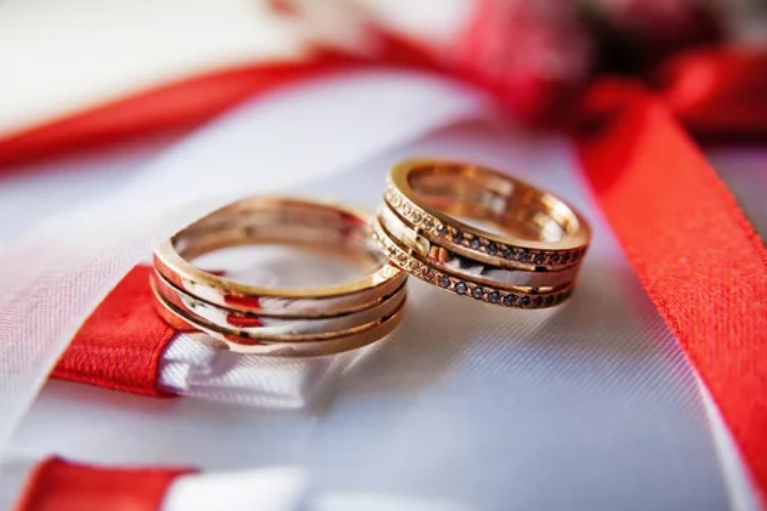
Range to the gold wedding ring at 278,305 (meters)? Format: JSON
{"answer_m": 0.122}

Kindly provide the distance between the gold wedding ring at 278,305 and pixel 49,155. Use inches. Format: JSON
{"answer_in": 1.8}

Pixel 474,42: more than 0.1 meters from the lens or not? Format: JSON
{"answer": true}

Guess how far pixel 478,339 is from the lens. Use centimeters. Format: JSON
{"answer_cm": 12.4}

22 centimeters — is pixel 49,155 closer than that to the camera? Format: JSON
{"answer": true}

